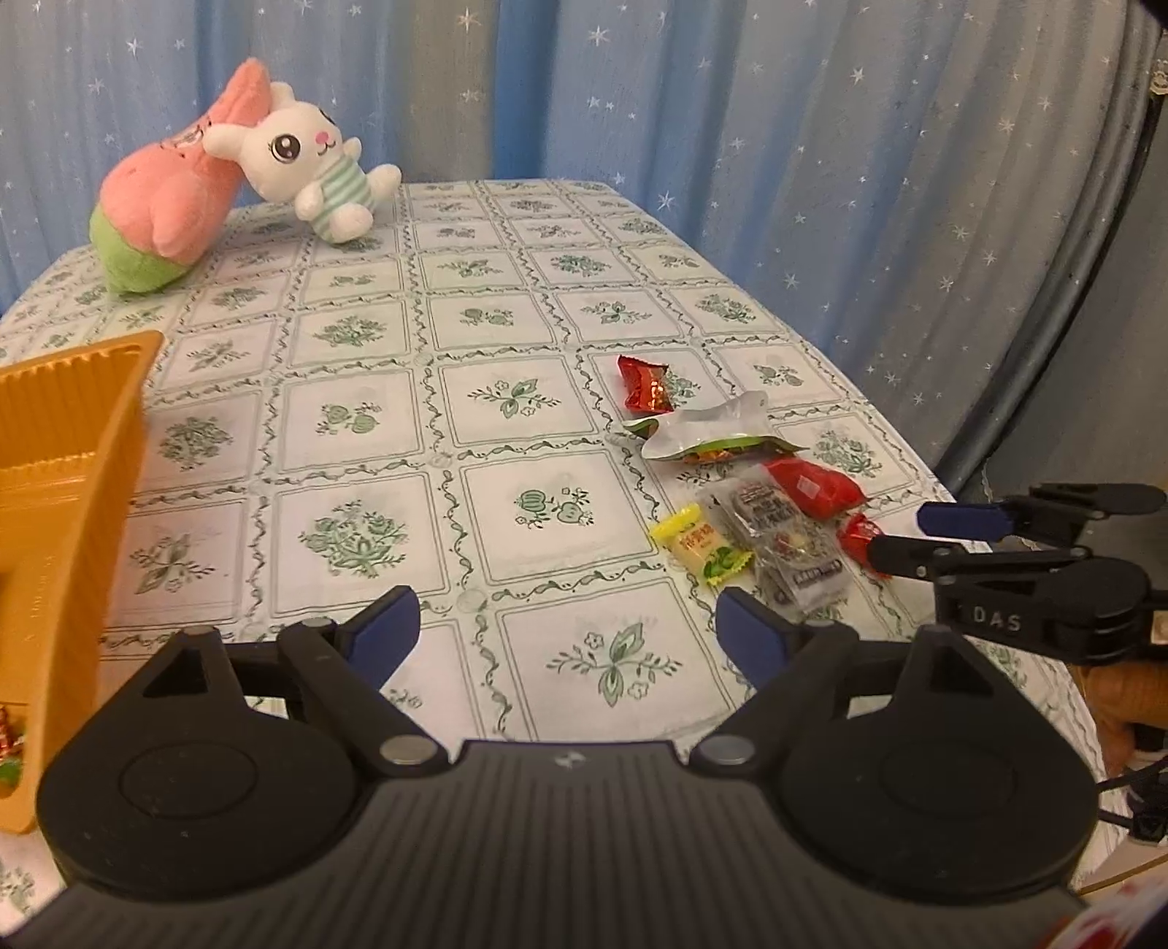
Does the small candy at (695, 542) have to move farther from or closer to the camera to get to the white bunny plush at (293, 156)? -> farther
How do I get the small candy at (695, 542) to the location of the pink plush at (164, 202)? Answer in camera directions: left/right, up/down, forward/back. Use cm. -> left by 39.1 cm, up by 25.1 cm, forward by 6.2 cm
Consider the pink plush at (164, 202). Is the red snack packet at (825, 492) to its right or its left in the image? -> right
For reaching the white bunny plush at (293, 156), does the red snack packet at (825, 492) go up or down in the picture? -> up
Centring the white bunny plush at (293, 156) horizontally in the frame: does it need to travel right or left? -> right
